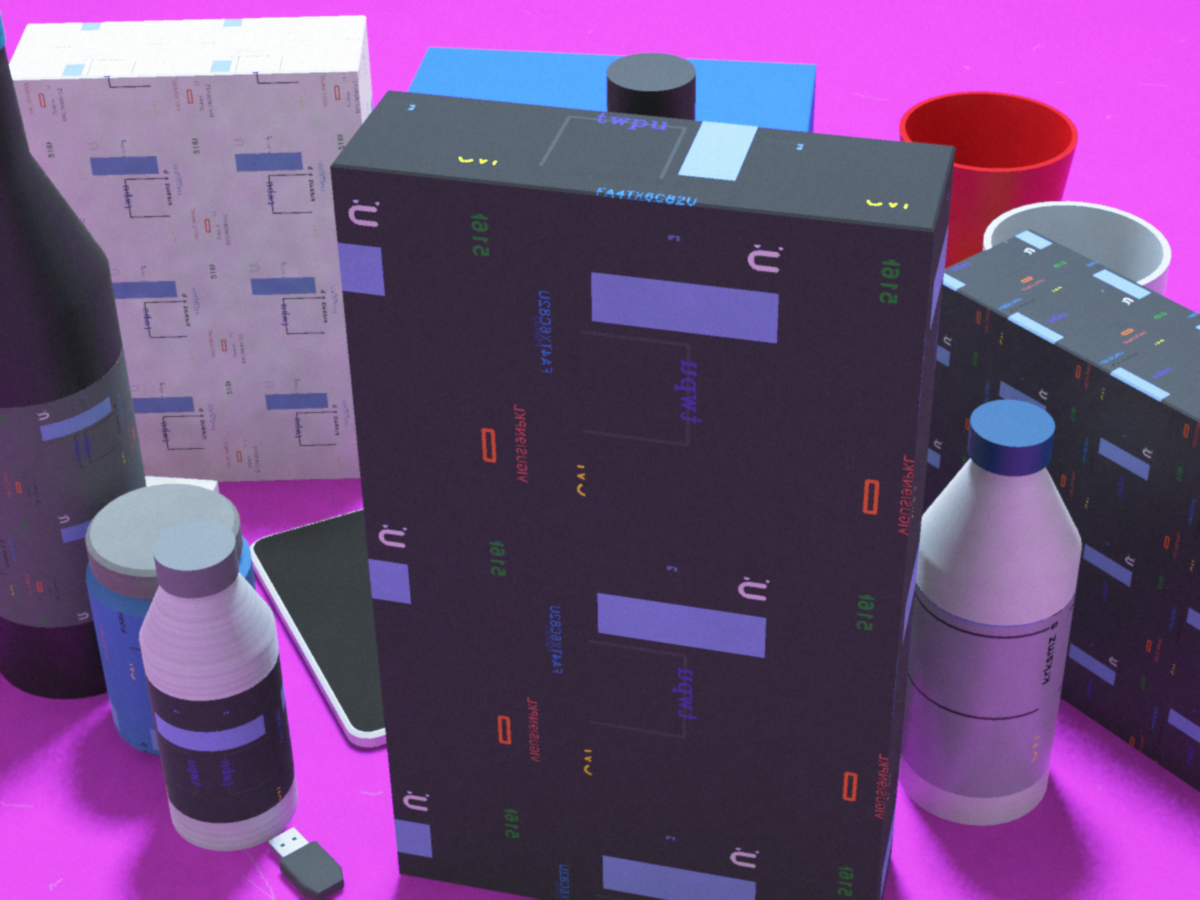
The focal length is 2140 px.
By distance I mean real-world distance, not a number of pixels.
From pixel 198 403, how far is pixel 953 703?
1.308 ft

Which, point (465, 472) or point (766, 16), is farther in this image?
point (766, 16)

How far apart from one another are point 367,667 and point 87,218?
23.8 cm

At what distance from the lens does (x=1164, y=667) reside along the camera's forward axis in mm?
845

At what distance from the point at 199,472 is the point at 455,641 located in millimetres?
325

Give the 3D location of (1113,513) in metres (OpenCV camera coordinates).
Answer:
(0.200, 0.025, 0.835)

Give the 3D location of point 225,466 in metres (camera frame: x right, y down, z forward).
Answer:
(-0.181, 0.008, 1.034)

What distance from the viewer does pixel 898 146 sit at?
654mm

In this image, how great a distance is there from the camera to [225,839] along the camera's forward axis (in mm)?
835

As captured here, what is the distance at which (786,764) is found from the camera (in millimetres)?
743

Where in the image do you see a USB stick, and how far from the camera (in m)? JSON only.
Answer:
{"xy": [307, 865], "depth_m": 0.822}

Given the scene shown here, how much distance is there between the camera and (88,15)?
1498 mm

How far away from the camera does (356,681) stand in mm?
907

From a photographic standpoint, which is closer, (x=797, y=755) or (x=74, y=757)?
(x=797, y=755)

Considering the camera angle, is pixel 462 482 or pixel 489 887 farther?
pixel 489 887

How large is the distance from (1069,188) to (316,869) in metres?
0.673

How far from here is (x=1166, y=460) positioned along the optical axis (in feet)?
2.629

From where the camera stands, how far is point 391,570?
0.738 meters
